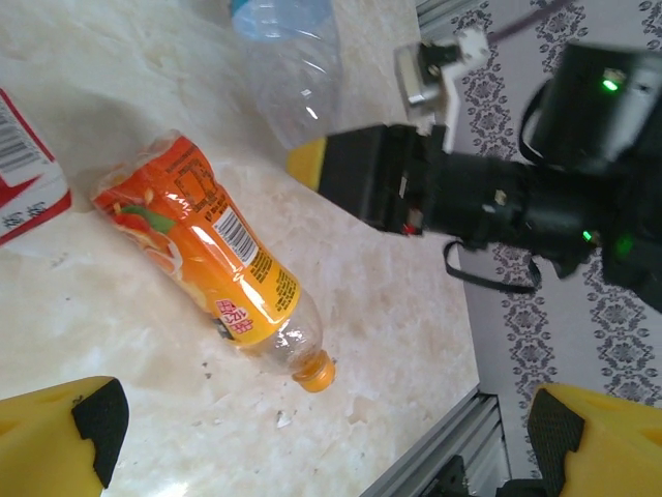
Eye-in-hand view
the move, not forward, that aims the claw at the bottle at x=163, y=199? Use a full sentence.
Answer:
For a straight-on approach to the bottle at x=163, y=199, shift the end effector 3.2 in to the left and 0.2 in up.
